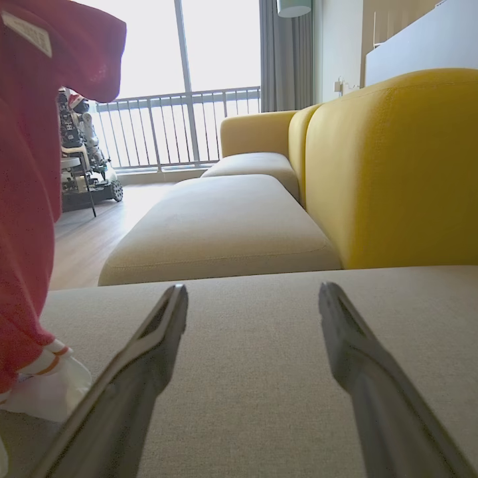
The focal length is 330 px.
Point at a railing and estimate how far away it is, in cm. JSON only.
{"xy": [145, 128], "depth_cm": 346.5}
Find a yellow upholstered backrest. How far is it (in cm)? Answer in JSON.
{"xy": [417, 141], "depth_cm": 55.8}
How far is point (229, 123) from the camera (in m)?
2.594
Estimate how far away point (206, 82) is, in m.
3.301
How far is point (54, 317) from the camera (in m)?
0.435
